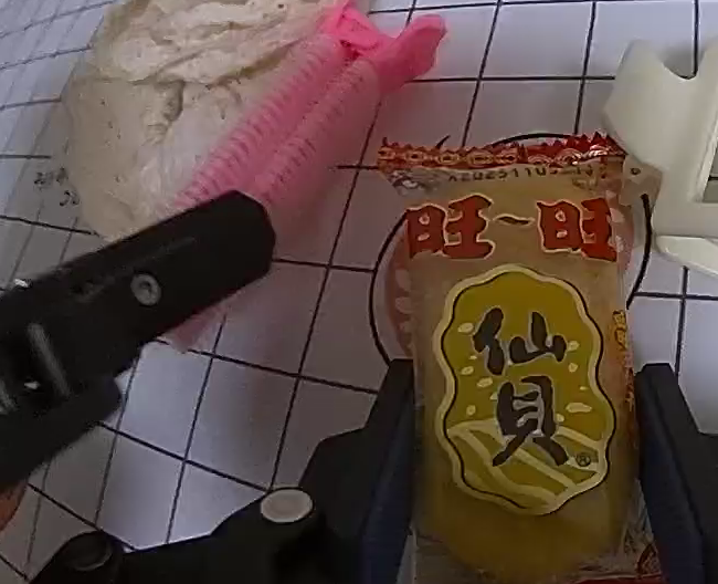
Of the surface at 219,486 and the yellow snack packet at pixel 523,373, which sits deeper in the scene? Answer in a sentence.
The surface at 219,486 is further.
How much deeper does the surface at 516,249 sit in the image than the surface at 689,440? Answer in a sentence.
My estimate is 2.8 centimeters.
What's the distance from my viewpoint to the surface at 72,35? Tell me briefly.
30.6 centimeters.
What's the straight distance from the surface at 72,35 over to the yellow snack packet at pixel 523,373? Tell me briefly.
About 29.7 centimeters apart.
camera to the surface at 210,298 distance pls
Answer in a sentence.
The depth is 12.8 centimeters.
